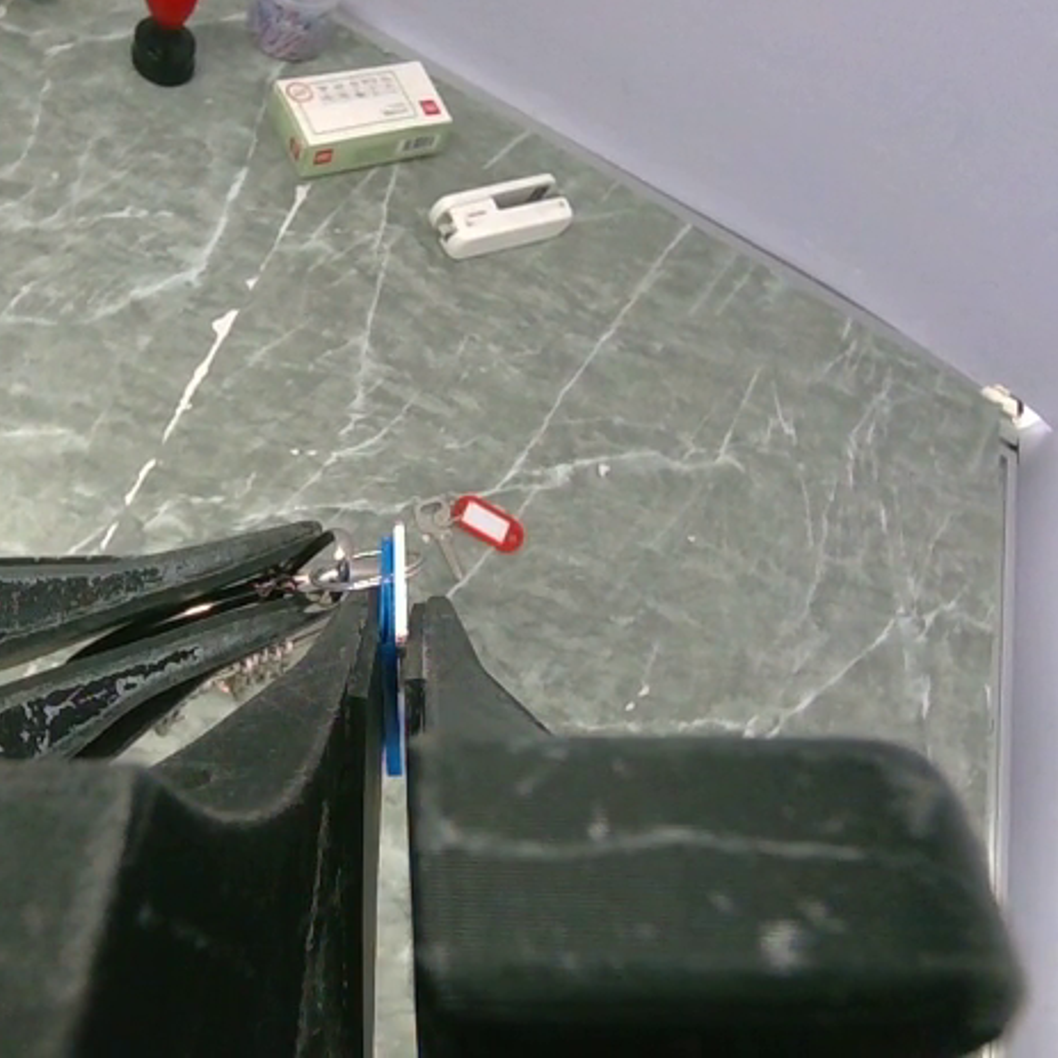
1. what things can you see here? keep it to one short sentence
there's a white stapler-like thing, a small white and green box, a key with a red tag, a blue tag held in the gripper, a clear tub, and something red and black.
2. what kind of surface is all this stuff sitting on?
it's a green marble-look surface with white veins.
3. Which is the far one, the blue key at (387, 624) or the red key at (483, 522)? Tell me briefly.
The red key lies farther out.
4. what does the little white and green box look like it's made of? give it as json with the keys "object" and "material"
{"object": "box", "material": "cardboard"}
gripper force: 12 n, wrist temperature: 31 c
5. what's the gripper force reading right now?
the gripper force is 12 n.
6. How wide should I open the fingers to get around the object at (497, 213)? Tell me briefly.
Somewhere near 4.3 cm.
